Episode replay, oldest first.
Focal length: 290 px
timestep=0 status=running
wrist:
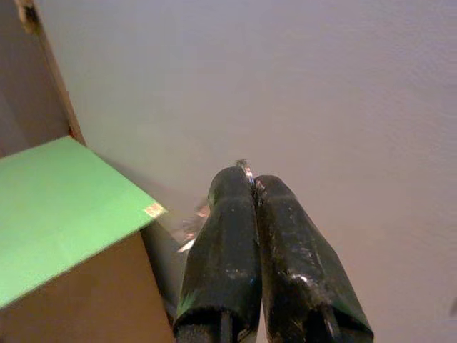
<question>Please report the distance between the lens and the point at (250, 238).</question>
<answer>About 6.3 centimeters.</answer>
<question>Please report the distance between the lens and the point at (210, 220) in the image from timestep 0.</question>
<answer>About 6.9 centimeters.</answer>
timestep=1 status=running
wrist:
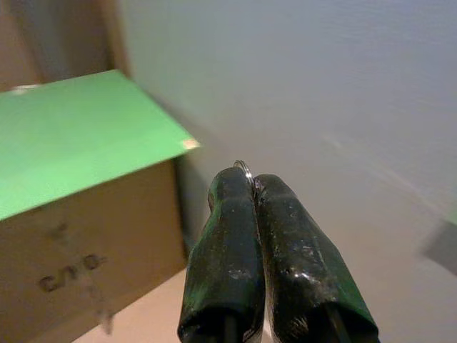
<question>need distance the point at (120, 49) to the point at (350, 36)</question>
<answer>About 68.4 centimeters.</answer>
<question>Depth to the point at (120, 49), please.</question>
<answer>About 79.0 centimeters.</answer>
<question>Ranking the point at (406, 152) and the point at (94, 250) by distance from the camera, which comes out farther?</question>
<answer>The point at (94, 250).</answer>
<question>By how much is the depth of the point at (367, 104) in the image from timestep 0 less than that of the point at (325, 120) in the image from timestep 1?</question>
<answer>10.2 centimeters.</answer>
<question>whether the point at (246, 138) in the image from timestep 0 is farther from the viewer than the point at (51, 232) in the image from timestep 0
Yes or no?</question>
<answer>No.</answer>
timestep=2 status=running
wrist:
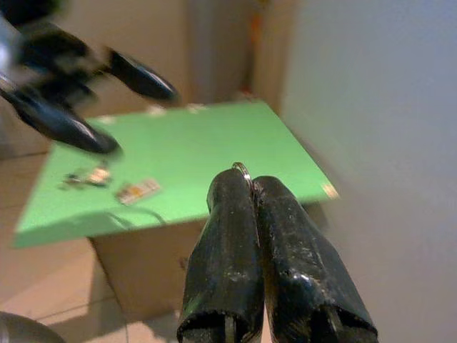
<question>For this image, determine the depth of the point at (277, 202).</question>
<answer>About 7.5 centimeters.</answer>
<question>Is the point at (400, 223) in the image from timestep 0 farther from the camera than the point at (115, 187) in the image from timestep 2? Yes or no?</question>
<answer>No.</answer>
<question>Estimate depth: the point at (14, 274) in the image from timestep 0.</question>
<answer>About 35.9 centimeters.</answer>
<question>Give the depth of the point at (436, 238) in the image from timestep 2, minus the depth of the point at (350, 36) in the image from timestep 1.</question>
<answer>17.3 centimeters.</answer>
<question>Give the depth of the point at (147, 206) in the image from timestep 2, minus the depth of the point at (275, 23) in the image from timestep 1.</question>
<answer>22.3 centimeters.</answer>
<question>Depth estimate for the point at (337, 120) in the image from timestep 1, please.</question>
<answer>About 32.4 centimeters.</answer>
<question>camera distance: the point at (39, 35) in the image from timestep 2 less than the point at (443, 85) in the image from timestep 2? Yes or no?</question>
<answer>Yes.</answer>
